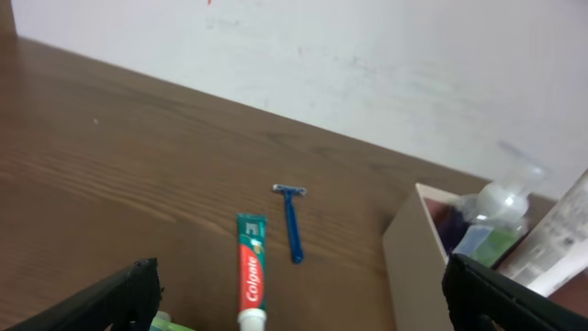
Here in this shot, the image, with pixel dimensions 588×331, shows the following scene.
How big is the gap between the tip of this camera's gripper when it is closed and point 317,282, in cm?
22.0

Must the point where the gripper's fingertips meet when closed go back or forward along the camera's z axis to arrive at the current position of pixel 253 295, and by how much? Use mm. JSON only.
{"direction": "forward", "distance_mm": 148}

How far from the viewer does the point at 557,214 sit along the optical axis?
0.982 feet

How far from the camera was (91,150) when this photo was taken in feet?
1.190

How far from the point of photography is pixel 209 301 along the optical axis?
250 mm

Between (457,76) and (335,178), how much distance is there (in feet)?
1.007

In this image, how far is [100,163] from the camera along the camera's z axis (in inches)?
13.69

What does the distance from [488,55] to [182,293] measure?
598 millimetres

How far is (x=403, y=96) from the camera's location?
0.571 metres

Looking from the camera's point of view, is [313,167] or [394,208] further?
[313,167]

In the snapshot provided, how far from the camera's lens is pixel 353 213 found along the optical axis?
1.348ft

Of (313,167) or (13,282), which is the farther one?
(313,167)

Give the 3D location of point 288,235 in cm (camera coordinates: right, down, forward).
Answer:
(-0.9, 7.9, 34.0)

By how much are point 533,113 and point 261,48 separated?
53.6cm

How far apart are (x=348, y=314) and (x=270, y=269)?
0.278 feet

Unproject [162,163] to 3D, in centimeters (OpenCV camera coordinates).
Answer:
(-17.2, -0.4, 38.1)

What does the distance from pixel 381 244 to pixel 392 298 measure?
0.258ft

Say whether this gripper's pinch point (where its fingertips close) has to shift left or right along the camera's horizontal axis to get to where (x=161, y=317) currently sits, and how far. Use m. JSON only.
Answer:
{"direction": "left", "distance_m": 0.100}

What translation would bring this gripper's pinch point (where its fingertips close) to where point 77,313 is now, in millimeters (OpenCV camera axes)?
(-45, -3, -34)

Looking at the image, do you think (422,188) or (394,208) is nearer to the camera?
(422,188)

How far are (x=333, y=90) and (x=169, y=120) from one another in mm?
301

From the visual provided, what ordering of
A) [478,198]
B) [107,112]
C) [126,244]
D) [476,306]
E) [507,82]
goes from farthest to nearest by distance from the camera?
[507,82] → [107,112] → [478,198] → [126,244] → [476,306]

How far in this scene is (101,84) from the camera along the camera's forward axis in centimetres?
50.5

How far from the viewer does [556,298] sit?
32.5cm

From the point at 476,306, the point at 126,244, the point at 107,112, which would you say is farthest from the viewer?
the point at 107,112

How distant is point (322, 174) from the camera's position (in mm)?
472

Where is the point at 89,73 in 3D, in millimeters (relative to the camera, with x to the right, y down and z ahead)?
(-369, -166, 526)
